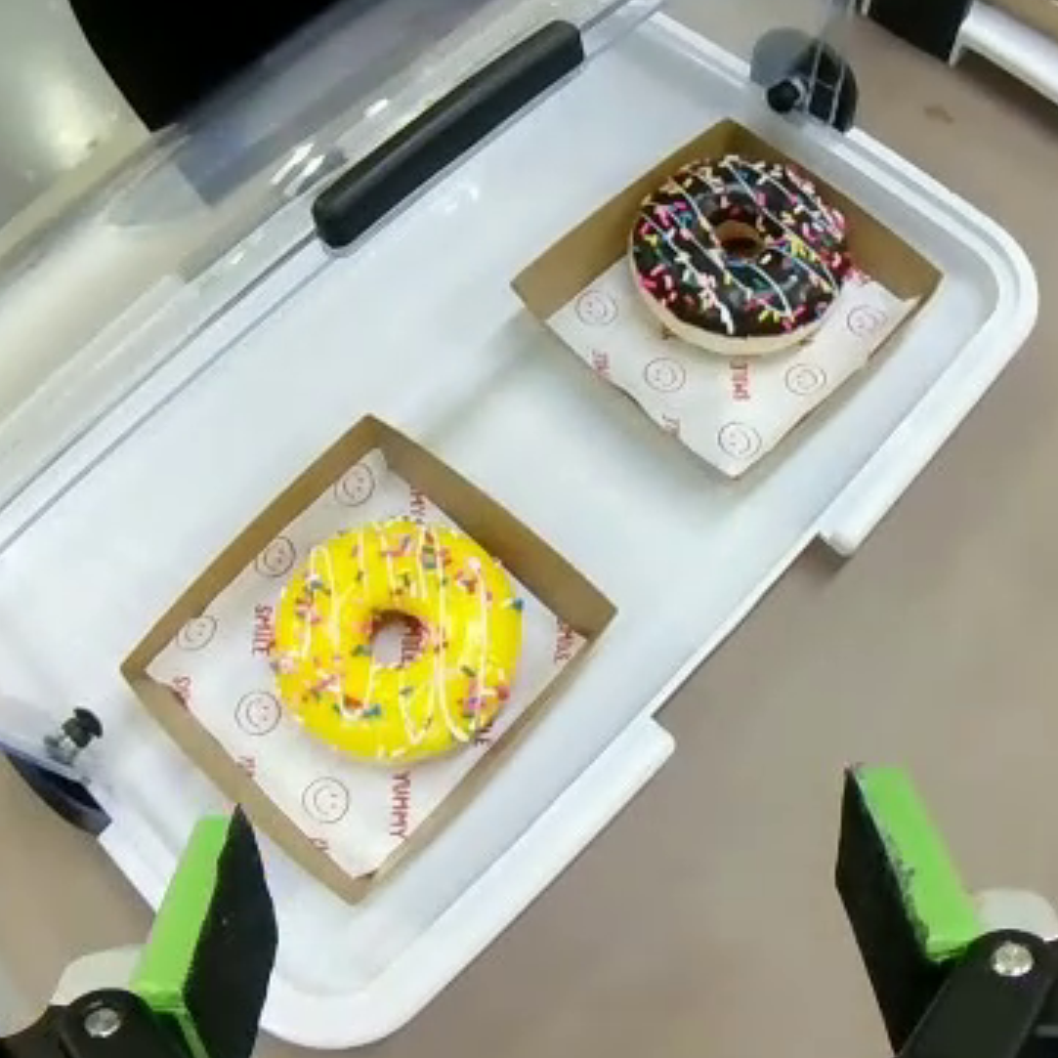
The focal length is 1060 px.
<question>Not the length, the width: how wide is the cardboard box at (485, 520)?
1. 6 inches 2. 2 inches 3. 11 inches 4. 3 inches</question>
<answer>1</answer>
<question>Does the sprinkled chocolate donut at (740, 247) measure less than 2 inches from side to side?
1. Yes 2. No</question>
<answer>2</answer>
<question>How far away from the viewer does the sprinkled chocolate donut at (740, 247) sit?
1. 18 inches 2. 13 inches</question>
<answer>1</answer>
